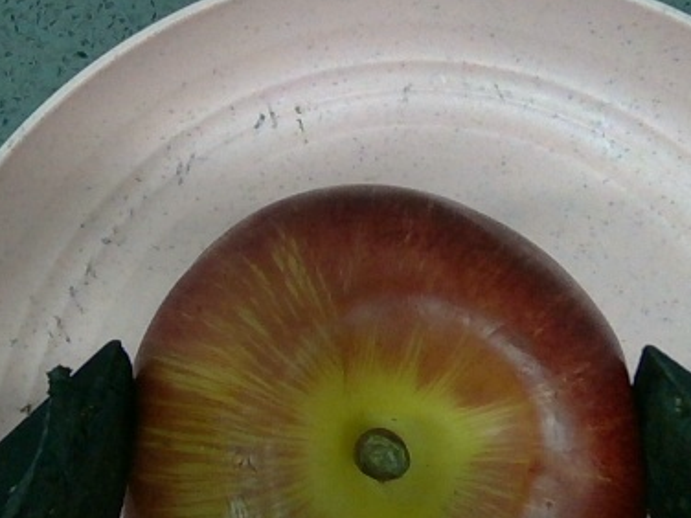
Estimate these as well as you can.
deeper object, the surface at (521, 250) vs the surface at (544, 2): surface at (544, 2)
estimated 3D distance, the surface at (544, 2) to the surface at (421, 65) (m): 0.031
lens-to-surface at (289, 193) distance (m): 0.173
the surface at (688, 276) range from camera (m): 0.174
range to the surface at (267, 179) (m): 0.172
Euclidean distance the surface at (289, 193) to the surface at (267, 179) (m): 0.006
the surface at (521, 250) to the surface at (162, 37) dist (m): 0.099
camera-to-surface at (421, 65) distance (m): 0.177
